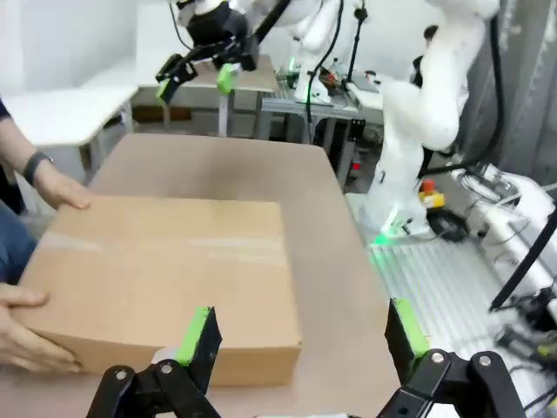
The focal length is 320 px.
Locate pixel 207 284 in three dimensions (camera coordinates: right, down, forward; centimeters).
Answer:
(-8.1, 8.1, 35.0)

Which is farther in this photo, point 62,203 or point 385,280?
point 385,280

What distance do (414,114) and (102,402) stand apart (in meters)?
0.72

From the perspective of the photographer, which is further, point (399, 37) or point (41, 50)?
point (399, 37)

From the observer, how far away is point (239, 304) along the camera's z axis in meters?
0.34

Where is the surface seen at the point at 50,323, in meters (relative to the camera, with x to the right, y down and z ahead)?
(-0.250, 0.121, 0.269)

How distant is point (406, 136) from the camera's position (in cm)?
70.9

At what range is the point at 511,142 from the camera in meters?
2.11

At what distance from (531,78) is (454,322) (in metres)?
2.33

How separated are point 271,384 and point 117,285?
222mm

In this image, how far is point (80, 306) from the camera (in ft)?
0.96

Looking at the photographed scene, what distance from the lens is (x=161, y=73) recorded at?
402 millimetres

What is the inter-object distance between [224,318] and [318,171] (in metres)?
0.54

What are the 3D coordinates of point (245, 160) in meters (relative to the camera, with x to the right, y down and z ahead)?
(-0.081, -0.133, 0.781)

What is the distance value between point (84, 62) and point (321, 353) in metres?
2.29

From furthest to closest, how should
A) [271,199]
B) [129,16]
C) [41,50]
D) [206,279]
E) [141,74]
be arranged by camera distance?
[129,16], [141,74], [41,50], [271,199], [206,279]

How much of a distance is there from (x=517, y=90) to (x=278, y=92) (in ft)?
6.65

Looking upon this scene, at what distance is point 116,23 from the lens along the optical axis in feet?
6.85

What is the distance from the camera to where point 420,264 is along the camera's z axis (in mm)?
751

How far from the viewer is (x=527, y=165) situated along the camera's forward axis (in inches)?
86.33

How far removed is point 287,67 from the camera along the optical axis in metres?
2.25

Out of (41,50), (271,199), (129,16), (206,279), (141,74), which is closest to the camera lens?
(206,279)

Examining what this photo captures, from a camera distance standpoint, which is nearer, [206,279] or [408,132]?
[206,279]
